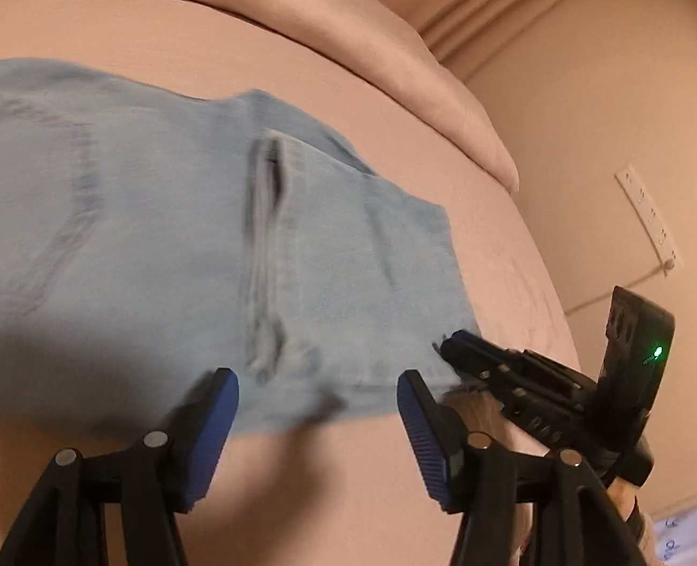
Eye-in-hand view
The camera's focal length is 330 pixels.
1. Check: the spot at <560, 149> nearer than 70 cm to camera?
no
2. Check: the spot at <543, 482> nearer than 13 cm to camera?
yes
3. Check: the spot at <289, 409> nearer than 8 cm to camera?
no
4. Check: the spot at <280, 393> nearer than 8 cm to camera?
no
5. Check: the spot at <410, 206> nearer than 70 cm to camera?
yes
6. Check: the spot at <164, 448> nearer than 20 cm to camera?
yes
